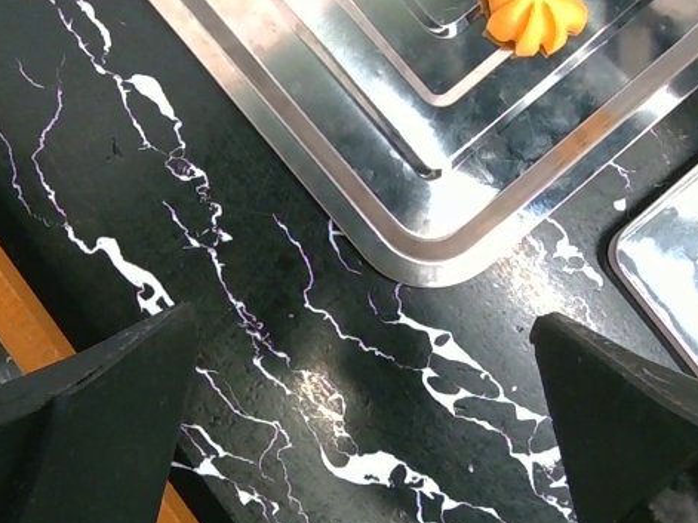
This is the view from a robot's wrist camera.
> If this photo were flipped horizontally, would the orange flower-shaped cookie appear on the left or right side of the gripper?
left
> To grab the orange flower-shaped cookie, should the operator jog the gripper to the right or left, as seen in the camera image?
right
